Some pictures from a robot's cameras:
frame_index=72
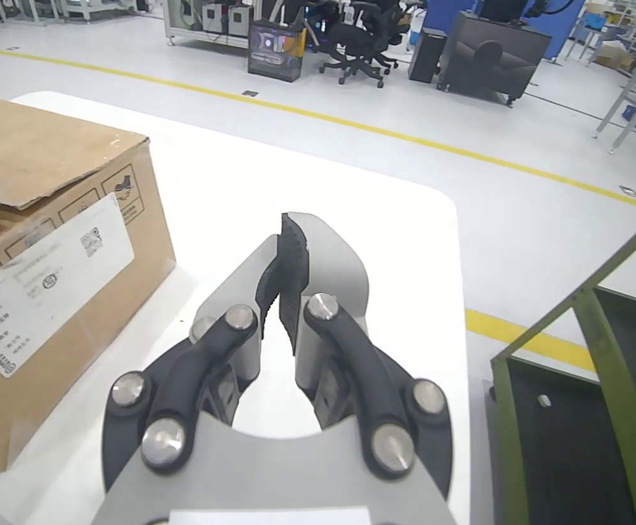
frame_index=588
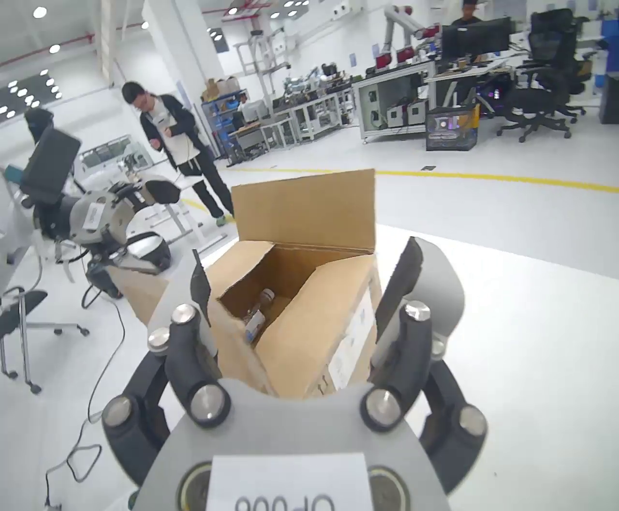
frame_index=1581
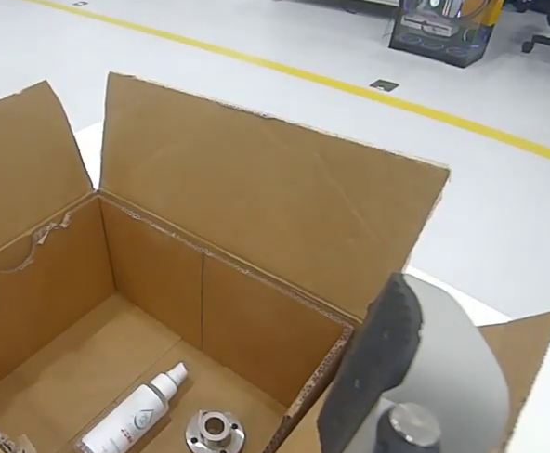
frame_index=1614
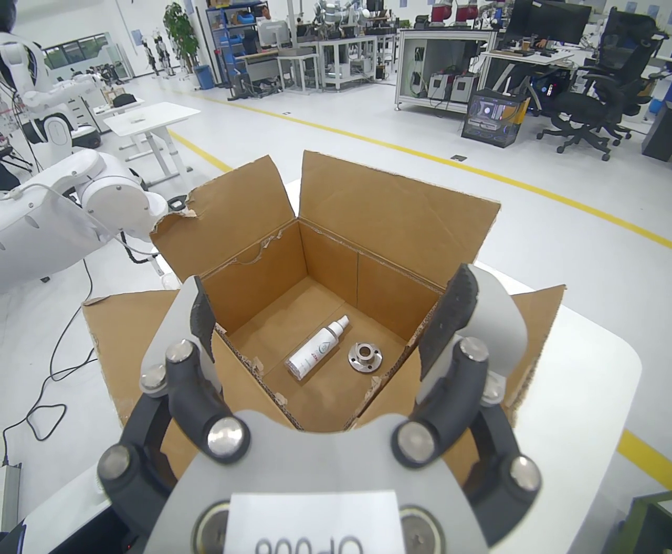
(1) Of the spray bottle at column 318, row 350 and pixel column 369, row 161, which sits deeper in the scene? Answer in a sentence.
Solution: Of the spray bottle at column 318, row 350 and pixel column 369, row 161, the one sitting further away is pixel column 369, row 161.
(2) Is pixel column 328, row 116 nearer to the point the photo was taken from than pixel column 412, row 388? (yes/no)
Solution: no
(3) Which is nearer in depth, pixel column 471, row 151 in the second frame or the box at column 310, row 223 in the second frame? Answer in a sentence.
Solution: Of pixel column 471, row 151 in the second frame and the box at column 310, row 223 in the second frame, the shallower in depth is the box at column 310, row 223 in the second frame.
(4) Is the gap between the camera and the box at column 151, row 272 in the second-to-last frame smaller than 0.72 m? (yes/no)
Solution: yes
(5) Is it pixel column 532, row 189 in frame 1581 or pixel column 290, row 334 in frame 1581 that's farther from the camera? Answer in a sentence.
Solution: Of pixel column 532, row 189 in frame 1581 and pixel column 290, row 334 in frame 1581, the more remote from the camera is pixel column 532, row 189 in frame 1581.
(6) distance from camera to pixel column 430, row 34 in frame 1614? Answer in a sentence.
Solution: Pixel column 430, row 34 in frame 1614 appears at a camera distance of 2.70 m.
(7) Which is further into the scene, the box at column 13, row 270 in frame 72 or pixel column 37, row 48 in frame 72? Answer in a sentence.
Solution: When the box at column 13, row 270 in frame 72 and pixel column 37, row 48 in frame 72 are compared by camera distance, the farther is pixel column 37, row 48 in frame 72.
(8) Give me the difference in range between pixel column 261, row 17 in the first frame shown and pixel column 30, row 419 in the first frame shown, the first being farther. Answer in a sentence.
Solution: Relative to the camera, pixel column 261, row 17 in the first frame shown is deeper than pixel column 30, row 419 in the first frame shown by 2.51 m.
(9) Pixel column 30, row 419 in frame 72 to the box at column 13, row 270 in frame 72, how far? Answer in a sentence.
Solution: Pixel column 30, row 419 in frame 72 and the box at column 13, row 270 in frame 72 are 0.13 m apart.
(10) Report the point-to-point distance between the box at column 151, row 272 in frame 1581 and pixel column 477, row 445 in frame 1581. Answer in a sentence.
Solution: The real-world distance between the box at column 151, row 272 in frame 1581 and pixel column 477, row 445 in frame 1581 is approximately 0.43 m.
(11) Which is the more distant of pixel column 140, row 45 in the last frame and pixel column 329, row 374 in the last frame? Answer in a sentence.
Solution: As for pixel column 140, row 45 in the last frame and pixel column 329, row 374 in the last frame, the farther away is pixel column 140, row 45 in the last frame.
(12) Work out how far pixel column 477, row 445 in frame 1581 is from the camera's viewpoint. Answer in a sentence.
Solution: The photo places pixel column 477, row 445 in frame 1581 at a depth of 0.09 m.
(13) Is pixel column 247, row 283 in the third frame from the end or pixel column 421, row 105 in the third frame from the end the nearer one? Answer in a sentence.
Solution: Of pixel column 421, row 105 in the third frame from the end and pixel column 247, row 283 in the third frame from the end, the one nearer the lens is pixel column 247, row 283 in the third frame from the end.
